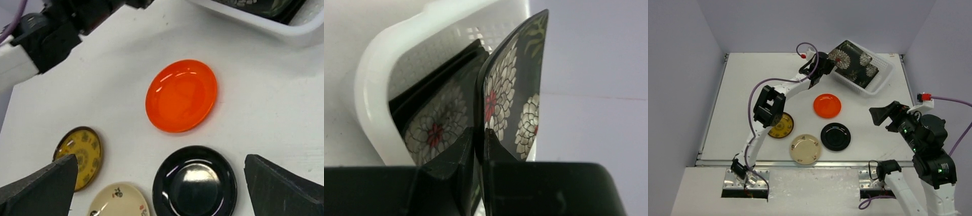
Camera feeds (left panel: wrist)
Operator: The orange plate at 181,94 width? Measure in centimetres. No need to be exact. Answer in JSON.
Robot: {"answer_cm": 15}
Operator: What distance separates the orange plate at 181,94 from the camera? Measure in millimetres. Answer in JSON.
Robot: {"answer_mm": 542}
